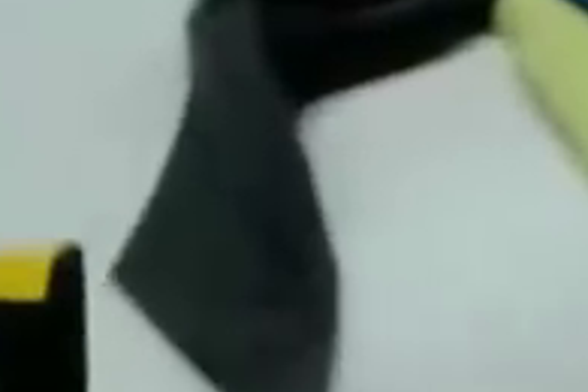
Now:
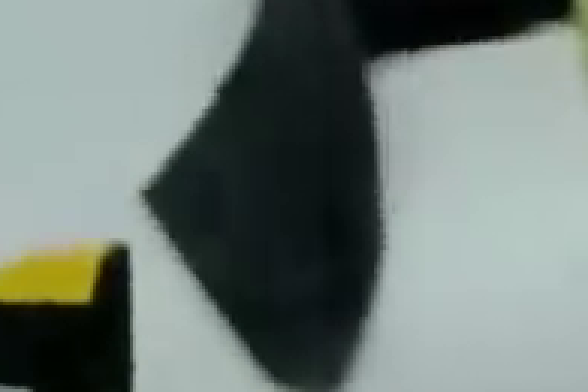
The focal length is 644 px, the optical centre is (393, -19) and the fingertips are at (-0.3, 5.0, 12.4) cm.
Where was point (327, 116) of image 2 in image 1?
[266, 172]
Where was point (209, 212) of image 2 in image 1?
[173, 279]
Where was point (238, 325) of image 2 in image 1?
[213, 376]
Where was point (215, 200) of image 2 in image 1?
[176, 267]
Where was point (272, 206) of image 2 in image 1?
[228, 265]
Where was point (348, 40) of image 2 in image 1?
[274, 96]
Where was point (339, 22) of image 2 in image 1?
[262, 80]
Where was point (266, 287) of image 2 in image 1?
[235, 339]
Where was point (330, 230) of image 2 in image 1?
[286, 279]
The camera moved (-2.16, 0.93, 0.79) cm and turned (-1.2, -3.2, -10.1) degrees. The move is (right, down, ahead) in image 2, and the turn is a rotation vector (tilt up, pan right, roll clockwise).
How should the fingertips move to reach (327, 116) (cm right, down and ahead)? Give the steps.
Match in image 1: (266, 172)
Lens distortion: too large to triangulate
Depth by eye ≈ 21.6 cm
Right of the camera = (x - centre x) * depth / focal length = (327 - 393) * 21.6 / 644 = -2.2 cm
Down from the camera = (y - centre y) * depth / focal length = (116 - (-19)) * 21.6 / 644 = 4.5 cm
From the fingertips = (right, down, depth) - fingertips = (-2.2, 4.5, 21.6) - (-0.3, 5.0, 12.4) = (-1.9, -0.5, 9.2) cm
Would the fingertips close on that exact spot? no
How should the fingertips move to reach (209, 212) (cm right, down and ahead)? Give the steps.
Match in image 1: (173, 279)
Lens distortion: too large to triangulate
Depth by eye ≈ 19.4 cm
Right of the camera ≈ -6.0 cm
Down from the camera ≈ 7.5 cm
From the fingertips = (right, down, depth) - fingertips = (-6.0, 7.5, 19.4) - (-0.3, 5.0, 12.4) = (-5.7, 2.5, 7.0) cm
Would the fingertips close on that exact spot? no
